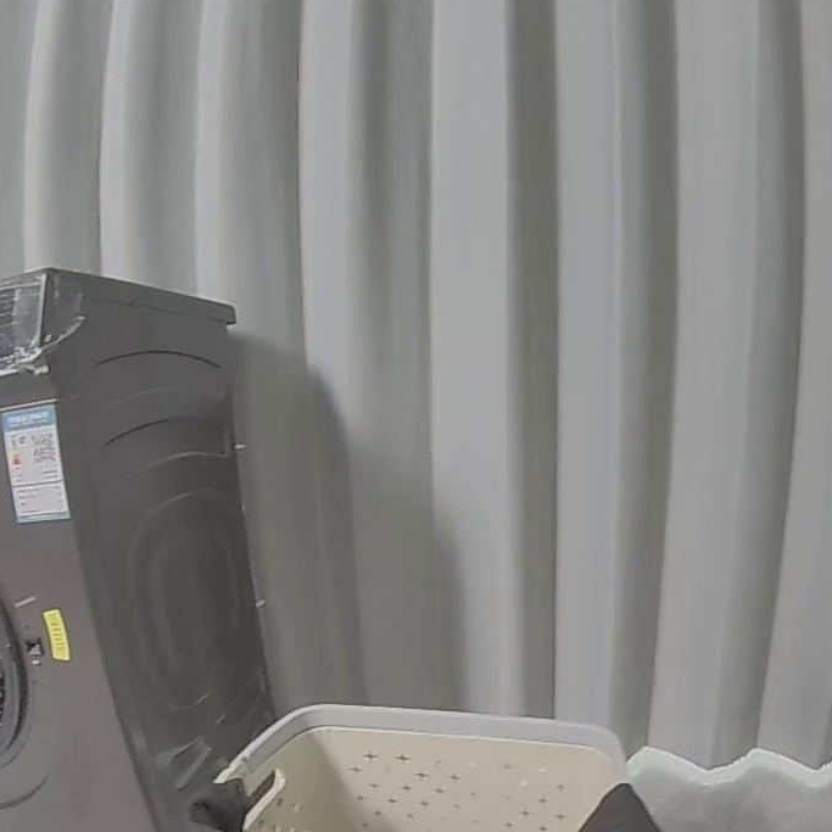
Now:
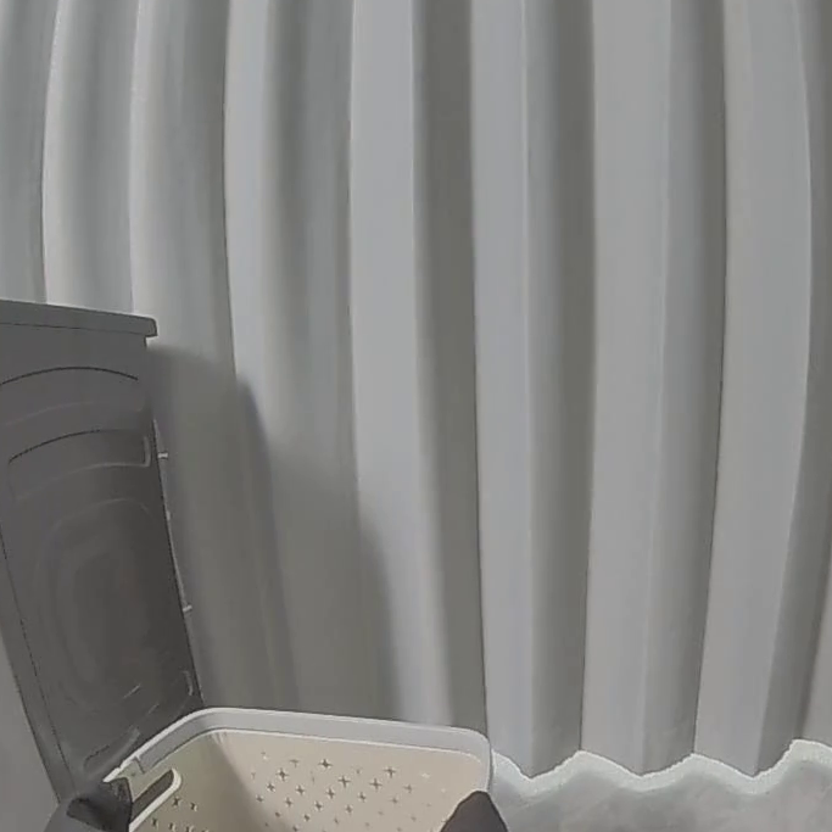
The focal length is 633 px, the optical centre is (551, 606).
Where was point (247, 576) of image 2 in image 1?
[316, 571]
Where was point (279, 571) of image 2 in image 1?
[354, 567]
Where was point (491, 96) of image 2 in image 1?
[580, 97]
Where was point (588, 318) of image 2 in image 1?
[672, 320]
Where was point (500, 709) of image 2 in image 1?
[571, 706]
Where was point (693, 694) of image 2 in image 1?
[758, 691]
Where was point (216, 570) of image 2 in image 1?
[284, 565]
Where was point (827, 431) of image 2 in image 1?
out of view
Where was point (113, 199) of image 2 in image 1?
[180, 183]
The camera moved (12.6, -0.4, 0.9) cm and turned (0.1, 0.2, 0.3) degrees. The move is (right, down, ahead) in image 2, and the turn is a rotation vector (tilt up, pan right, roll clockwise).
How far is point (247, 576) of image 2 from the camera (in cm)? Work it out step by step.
Match in image 1: (316, 571)
Lens distortion: too large to triangulate
Estimated depth ≈ 108.8 cm
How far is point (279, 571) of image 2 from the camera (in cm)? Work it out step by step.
Match in image 1: (354, 567)
Lens distortion: too large to triangulate
Estimated depth ≈ 101.4 cm
